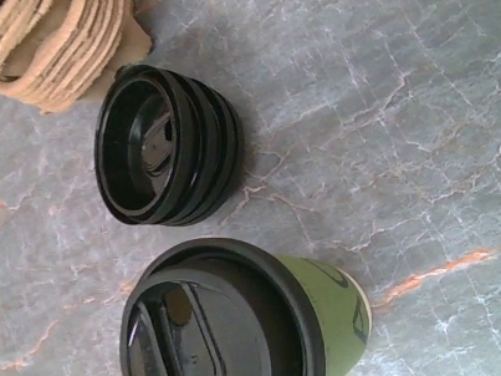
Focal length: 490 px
### Jaw opening for the loose lid in cm? Roughly is fine. Reply in plain English.
About 9 cm, judging by the image.

### Which is at a greater distance from the camera, the coffee cup or the loose lid? Reply in plain English.
That's the loose lid.

